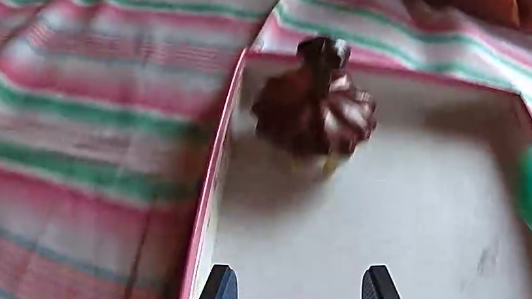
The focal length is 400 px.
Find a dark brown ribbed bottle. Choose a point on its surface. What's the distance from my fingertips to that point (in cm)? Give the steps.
Where the fingertips would meet: pixel (297, 273), depth ≈ 13.1 cm
Dark brown ribbed bottle: pixel (316, 103), depth ≈ 19.4 cm
Ahead = object depth − fingertip depth = 19.4 − 13.1 = 6.3 cm
Right of the fingertips ≈ 0.9 cm
Down from the fingertips ≈ -6.7 cm
Straight-line distance = √(ahead² + right² + down²) = √(6.3² + 0.9² + (-6.7)²) = 9.2 cm
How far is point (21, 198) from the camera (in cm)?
18.8
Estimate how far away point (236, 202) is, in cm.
19.8
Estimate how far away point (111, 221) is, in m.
0.188
